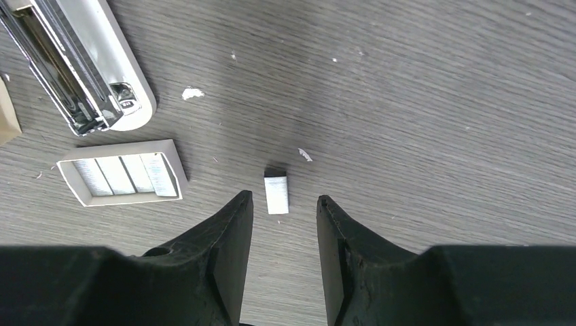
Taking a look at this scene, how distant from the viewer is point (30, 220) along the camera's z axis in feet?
0.60

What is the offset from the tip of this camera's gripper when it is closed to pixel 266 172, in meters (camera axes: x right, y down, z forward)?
(-0.010, -0.012, 0.015)

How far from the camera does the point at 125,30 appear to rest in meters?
0.12

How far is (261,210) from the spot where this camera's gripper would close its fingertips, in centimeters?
3.5

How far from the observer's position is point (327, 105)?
14.3cm

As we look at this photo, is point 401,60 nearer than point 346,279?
No

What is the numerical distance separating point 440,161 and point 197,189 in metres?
0.14

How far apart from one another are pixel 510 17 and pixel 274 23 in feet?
0.33

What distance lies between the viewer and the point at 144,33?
124 millimetres

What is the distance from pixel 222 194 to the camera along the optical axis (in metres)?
0.17

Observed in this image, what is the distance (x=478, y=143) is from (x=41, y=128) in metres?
0.23

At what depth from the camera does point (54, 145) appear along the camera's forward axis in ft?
0.50

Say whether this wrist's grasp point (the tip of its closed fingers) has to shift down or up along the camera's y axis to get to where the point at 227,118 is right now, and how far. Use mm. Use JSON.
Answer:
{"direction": "up", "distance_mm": 39}

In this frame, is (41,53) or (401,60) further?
(401,60)

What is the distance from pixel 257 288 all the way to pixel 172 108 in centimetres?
15.1

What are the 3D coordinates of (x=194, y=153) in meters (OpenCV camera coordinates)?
(-0.051, -0.005, 0.157)

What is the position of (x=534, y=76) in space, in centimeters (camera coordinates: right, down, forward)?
(11.5, -4.1, 13.6)

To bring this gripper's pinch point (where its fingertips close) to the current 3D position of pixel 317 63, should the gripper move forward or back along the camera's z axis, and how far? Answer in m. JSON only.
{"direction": "back", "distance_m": 0.018}

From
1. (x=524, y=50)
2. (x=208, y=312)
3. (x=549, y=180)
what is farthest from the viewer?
(x=549, y=180)

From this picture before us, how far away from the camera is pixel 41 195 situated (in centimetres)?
17.1

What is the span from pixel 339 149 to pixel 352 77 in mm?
39

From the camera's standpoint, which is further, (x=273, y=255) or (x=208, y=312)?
(x=273, y=255)

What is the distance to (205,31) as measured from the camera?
4.87 inches

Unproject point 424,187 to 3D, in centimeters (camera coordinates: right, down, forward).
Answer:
(7.9, 1.4, 17.2)

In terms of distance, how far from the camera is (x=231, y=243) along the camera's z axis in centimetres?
8.9

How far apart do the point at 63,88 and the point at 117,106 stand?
18 mm

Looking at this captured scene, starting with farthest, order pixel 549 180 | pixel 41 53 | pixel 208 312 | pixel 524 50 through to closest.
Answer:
pixel 549 180 > pixel 524 50 > pixel 41 53 > pixel 208 312
